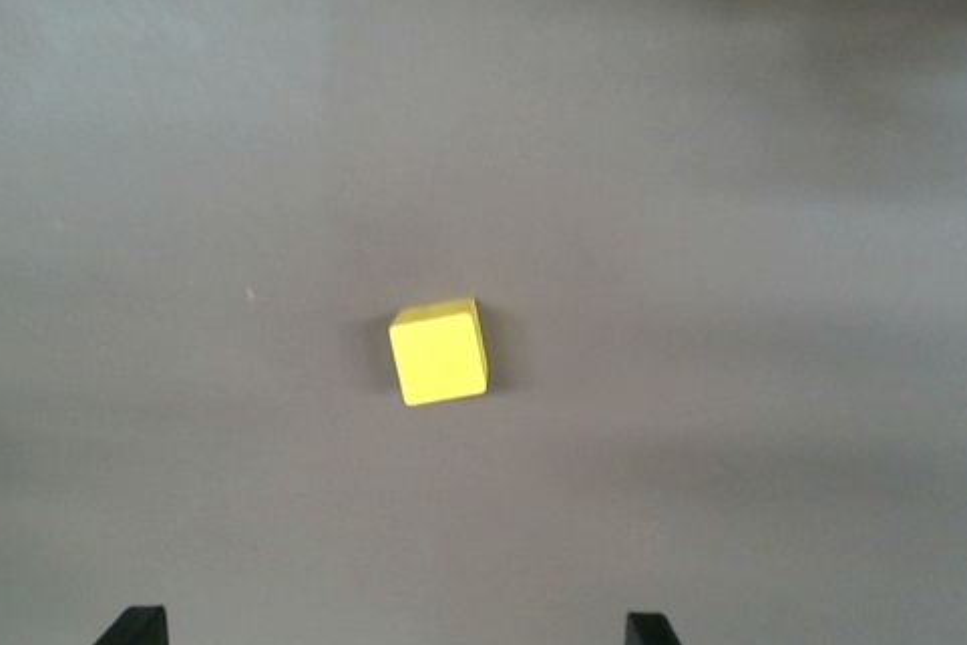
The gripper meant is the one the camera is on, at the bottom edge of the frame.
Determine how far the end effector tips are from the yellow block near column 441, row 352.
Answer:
It's 296 millimeters.
